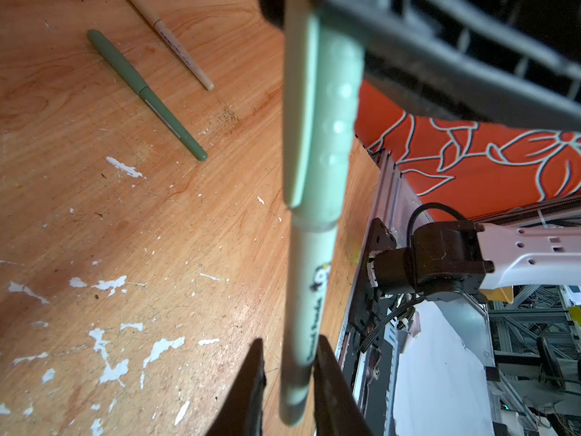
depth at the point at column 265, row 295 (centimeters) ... 26.4
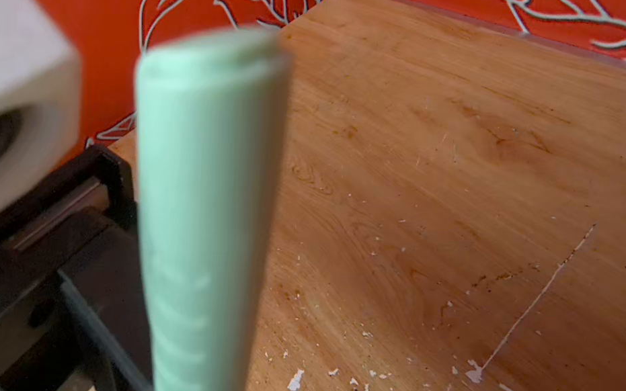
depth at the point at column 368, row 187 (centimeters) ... 54.4
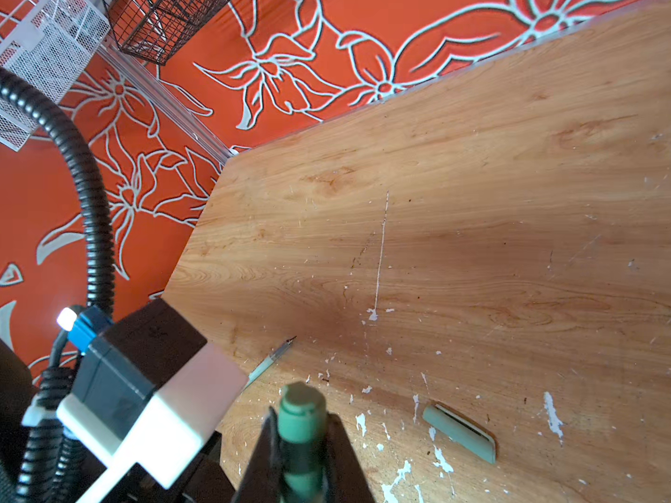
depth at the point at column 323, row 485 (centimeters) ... 7.9
